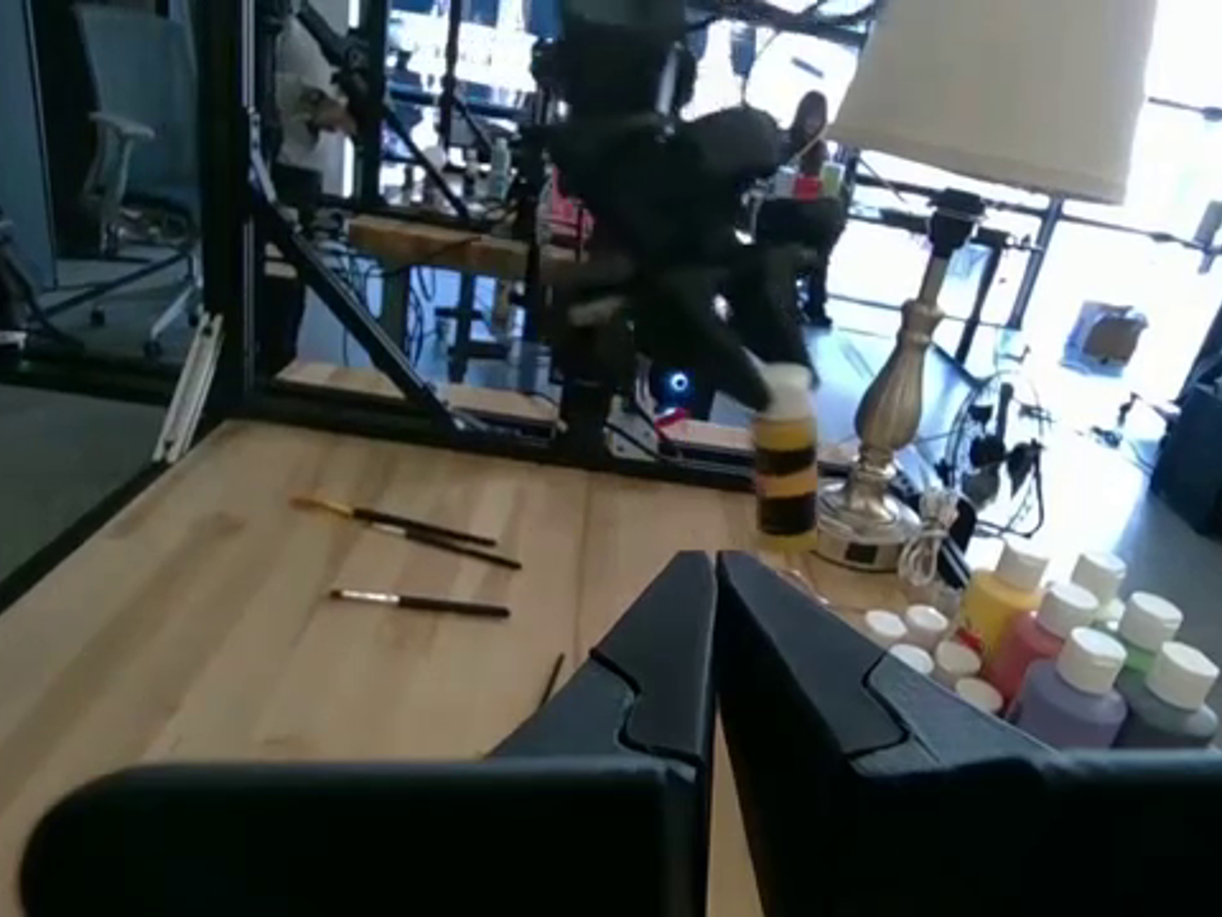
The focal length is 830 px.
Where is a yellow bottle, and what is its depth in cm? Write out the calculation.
Pixel: (1001, 594)
Endpoints: (959, 639), (1040, 554)
Size in pixels = √((1040 − 959)² + (639 − 554)²) = 117 px
Physical size ≈ 7.2 cm
Distance from the camera = focal length × physical size ÷ size in pixels = 830 × 7.2 ÷ 117 = 51.1 cm
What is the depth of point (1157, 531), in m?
3.203
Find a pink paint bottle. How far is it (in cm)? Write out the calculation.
Pixel: (1037, 640)
Endpoints: (991, 683), (1087, 588)
Size in pixels = √((1087 − 991)² + (683 − 588)²) = 135 px
Physical size ≈ 7.7 cm
Distance from the camera = focal length × physical size ÷ size in pixels = 830 × 7.7 ÷ 135 = 47.3 cm
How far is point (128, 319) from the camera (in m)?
3.170
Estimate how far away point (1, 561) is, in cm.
178.4
